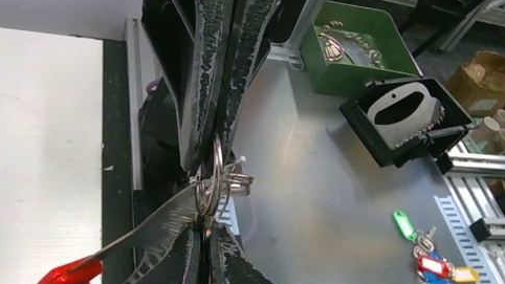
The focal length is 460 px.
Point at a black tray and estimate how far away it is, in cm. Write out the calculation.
Pixel: (432, 144)
Edge pixels: (380, 81), (437, 157)
Apparent size = √((437 − 380)² + (157 − 81)²) = 95 px
Actual size ≈ 15.7 cm
Depth = focal length × actual size ÷ apparent size = 460 × 15.7 ÷ 95 = 76.0 cm
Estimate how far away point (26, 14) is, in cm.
71.8
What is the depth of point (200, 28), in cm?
12.4
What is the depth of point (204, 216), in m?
0.13
